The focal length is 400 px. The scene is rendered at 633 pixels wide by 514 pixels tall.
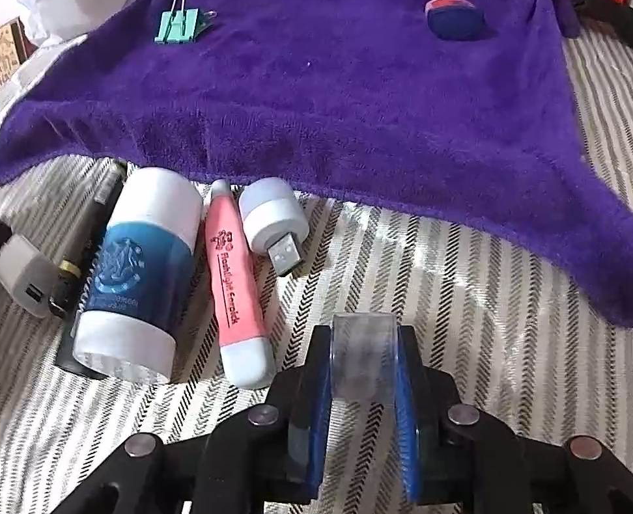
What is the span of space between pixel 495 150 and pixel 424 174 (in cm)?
2.6

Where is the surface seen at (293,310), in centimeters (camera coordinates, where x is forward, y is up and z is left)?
(14.1, -1.9, 0.8)

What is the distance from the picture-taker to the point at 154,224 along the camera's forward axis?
13.3cm

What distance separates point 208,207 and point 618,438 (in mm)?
185

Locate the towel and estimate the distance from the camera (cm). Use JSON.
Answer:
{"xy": [329, 101], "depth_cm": 19.3}

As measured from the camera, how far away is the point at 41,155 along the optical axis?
22.2 centimetres

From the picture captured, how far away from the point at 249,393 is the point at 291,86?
159 mm

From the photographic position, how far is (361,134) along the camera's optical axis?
0.130 meters

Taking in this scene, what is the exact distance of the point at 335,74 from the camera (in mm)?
205

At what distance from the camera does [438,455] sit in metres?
0.071

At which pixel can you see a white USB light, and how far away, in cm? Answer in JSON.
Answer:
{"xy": [272, 221], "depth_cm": 13.7}

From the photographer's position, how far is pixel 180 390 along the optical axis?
0.131 metres

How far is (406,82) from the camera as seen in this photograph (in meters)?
0.193

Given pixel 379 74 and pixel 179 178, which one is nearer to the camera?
pixel 179 178

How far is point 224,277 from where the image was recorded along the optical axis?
140 mm

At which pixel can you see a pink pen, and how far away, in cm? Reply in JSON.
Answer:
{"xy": [236, 289], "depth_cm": 13.7}

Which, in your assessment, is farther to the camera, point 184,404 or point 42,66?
point 42,66

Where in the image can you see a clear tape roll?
[363, 354]

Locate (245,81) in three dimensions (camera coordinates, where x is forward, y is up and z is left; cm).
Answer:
(21.7, 10.2, 4.4)

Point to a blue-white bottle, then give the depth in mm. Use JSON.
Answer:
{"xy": [137, 276], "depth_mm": 122}

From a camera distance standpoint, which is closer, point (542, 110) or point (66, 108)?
point (542, 110)

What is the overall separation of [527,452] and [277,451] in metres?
0.051
